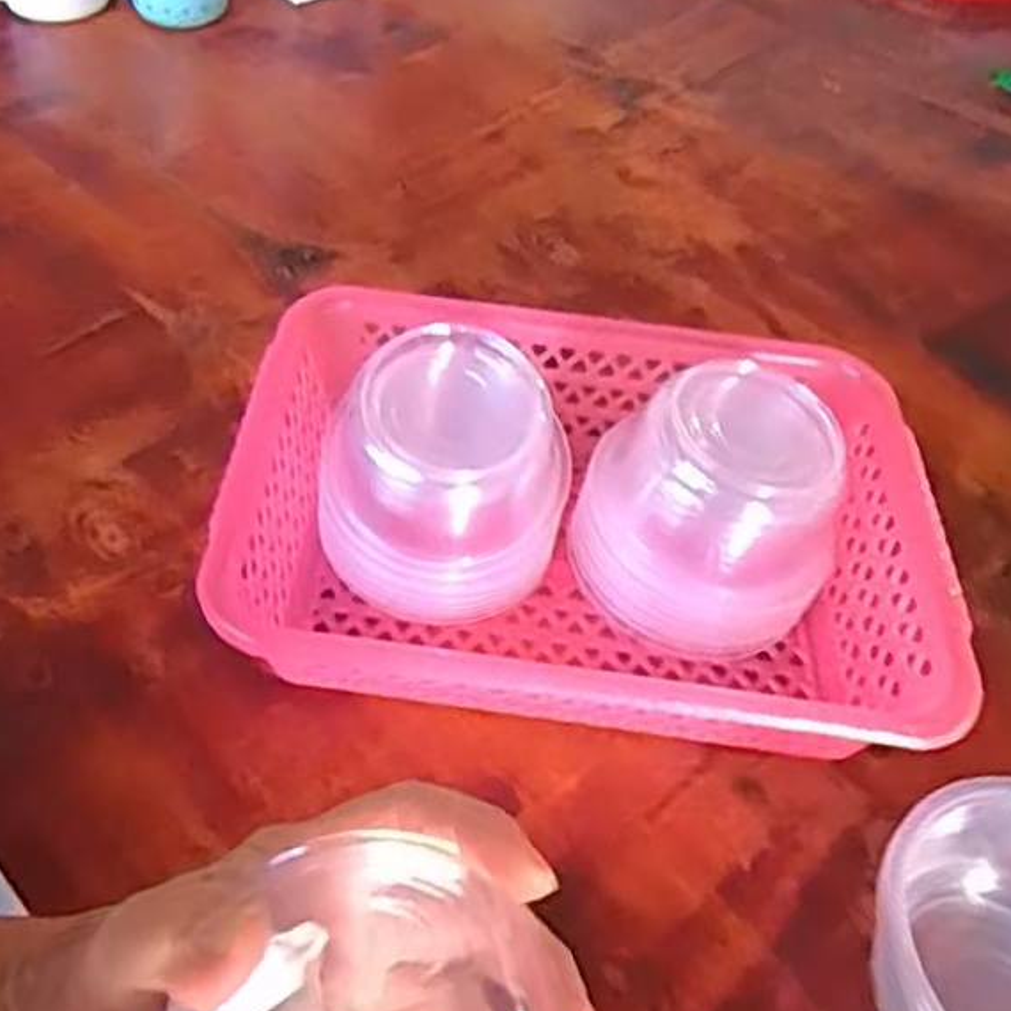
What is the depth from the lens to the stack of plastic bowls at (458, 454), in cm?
49.8
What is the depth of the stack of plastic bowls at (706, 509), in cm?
49.1
